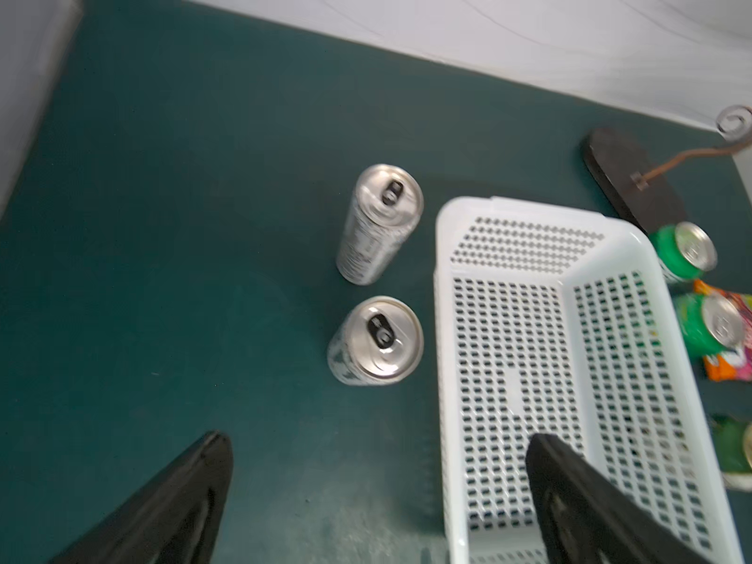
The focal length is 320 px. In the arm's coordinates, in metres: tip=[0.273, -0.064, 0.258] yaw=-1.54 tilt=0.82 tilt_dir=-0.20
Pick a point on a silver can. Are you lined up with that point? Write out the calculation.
Silver can: pixel (376, 343)
Going straight down, the gripper lands at: (323, 409)
Gap right in the image ~ 0.024 m
Gap up in the image ~ 0.045 m
Image right, in the arm's axes = (cos(yaw), sin(yaw)) = (cos(-1.54), sin(-1.54)) = (0.031, -1.000)
Image up, in the arm's axes = (-sin(yaw), cos(yaw)) = (1.000, 0.031)
Move = gap right * image right + gap up * image up = 0.024 * (0.031, -1.000) + 0.045 * (1.000, 0.031) = (0.046, -0.023) m
New position = tip + move = (0.273, -0.064) + (0.046, -0.023) = (0.319, -0.087) m
Length of the move = sqrt(0.046**2 + (-0.023)**2) = 0.051 m
Lined up (within 0.02 m)? 0.051 >= 0.02, so no
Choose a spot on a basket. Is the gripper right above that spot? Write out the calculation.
Basket: pixel (561, 349)
Going straight down, the gripper lands at: (323, 409)
Gap right in the image ~ 0.295 m
Gap up in the image ~ 0.062 m
Image right, in the arm's axes = (cos(yaw), sin(yaw)) = (cos(-1.54), sin(-1.54)) = (0.031, -1.000)
Image up, in the arm's axes = (-sin(yaw), cos(yaw)) = (1.000, 0.031)
Move = gap right * image right + gap up * image up = 0.295 * (0.031, -1.000) + 0.062 * (1.000, 0.031) = (0.071, -0.293) m
New position = tip + move = (0.273, -0.064) + (0.071, -0.293) = (0.344, -0.357) m
Length of the move = sqrt(0.071**2 + (-0.293)**2) = 0.301 m
Lined up (within 0.02 m)? 0.301 >= 0.02, so no
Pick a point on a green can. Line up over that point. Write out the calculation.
Green can: pixel (711, 325)
Going straight down, the gripper lands at: (323, 409)
Gap right in the image ~ 0.384 m
Gap up in the image ~ 0.073 m
Image right, in the arm's axes = (cos(yaw), sin(yaw)) = (cos(-1.54), sin(-1.54)) = (0.031, -1.000)
Image up, in the arm's axes = (-sin(yaw), cos(yaw)) = (1.000, 0.031)
Move = gap right * image right + gap up * image up = 0.384 * (0.031, -1.000) + 0.073 * (1.000, 0.031) = (0.085, -0.382) m
New position = tip + move = (0.273, -0.064) + (0.085, -0.382) = (0.358, -0.446) m
Length of the move = sqrt(0.085**2 + (-0.382)**2) = 0.391 m
Lined up before the move (within 0.02 m)? 0.391 >= 0.02, so no
